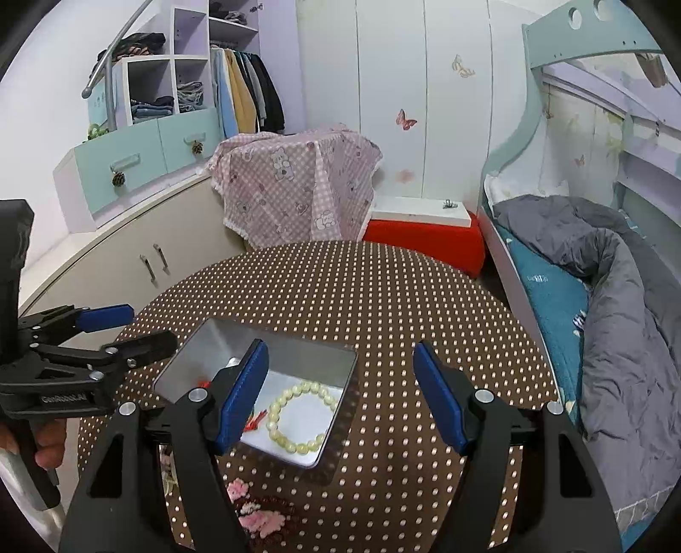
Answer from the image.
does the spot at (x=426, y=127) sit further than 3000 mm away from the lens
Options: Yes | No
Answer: No
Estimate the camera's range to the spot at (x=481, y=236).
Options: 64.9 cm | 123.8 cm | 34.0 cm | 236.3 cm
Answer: 123.8 cm
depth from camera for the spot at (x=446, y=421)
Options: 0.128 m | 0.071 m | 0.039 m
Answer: 0.071 m
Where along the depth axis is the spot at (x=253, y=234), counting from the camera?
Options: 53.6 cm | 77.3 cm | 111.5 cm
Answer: 111.5 cm
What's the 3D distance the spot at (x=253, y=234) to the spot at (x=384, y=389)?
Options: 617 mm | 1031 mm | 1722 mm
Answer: 1031 mm
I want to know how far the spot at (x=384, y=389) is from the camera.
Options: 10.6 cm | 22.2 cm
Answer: 22.2 cm
